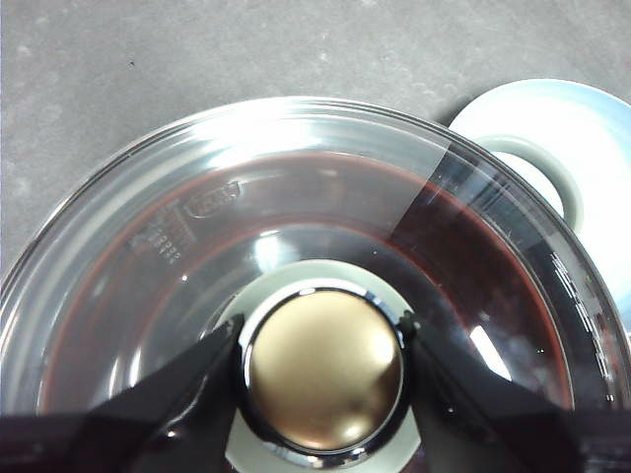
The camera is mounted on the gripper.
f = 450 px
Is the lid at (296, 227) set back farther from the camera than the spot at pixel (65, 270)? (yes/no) Yes
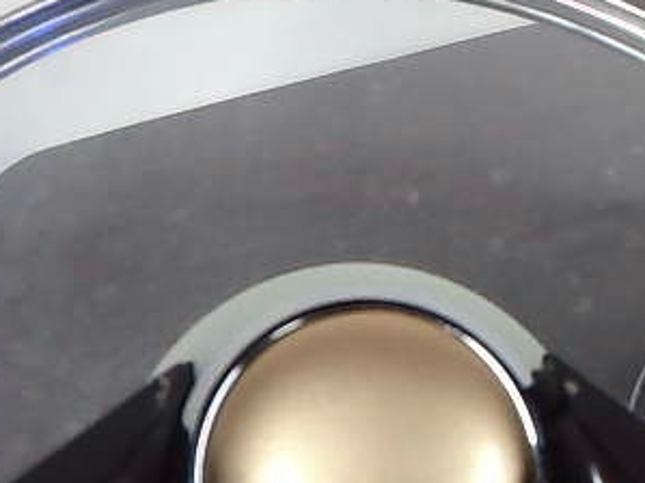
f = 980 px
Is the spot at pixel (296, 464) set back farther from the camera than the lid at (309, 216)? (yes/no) No
